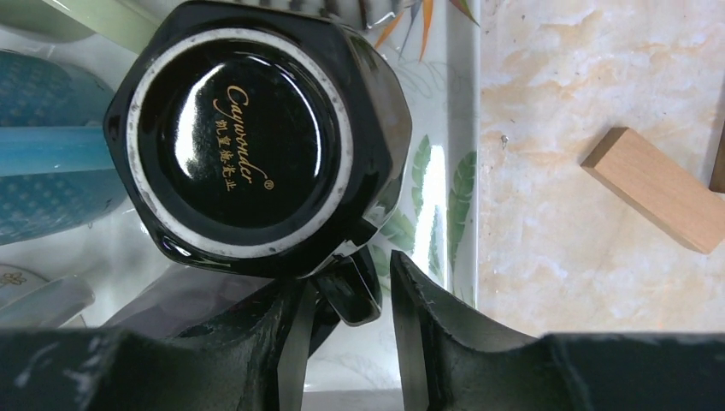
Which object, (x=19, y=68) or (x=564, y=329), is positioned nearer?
(x=19, y=68)

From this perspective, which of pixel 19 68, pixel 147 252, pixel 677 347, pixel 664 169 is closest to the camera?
pixel 677 347

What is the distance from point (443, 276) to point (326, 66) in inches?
5.84

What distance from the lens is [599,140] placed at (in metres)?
0.186

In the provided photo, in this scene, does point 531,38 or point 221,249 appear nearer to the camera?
point 221,249

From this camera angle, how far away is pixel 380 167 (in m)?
0.081

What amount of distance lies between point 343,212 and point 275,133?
22 mm

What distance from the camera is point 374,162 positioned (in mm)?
80

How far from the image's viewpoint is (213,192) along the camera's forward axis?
0.079 m

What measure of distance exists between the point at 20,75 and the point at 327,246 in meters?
0.145

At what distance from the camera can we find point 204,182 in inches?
3.11

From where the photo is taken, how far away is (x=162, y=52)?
0.234 feet

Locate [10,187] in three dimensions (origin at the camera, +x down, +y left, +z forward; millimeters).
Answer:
(-7, 121, 126)

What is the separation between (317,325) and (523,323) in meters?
0.124

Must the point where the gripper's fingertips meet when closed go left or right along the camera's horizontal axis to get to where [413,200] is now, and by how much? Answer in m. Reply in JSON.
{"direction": "right", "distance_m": 0.030}

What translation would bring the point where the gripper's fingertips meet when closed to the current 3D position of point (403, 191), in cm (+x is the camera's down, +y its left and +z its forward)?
(-2.9, -2.5, 4.1)

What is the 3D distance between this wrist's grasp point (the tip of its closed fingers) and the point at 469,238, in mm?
66

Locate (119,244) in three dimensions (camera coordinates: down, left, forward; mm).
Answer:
(20, 132, 198)

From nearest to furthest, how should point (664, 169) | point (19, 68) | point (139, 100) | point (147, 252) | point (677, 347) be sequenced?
point (677, 347) → point (139, 100) → point (19, 68) → point (664, 169) → point (147, 252)

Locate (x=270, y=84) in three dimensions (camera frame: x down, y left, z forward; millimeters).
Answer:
(-25, 19, 75)

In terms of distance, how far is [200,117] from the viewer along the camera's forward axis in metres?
0.076

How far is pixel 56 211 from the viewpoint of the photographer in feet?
0.491

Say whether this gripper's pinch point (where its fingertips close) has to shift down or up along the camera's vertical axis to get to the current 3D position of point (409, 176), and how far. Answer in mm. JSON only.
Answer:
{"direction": "up", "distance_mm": 36}

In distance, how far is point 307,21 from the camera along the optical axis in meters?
0.075

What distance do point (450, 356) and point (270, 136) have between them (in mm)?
54

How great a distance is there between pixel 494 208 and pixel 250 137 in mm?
151

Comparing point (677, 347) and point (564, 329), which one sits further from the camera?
point (564, 329)
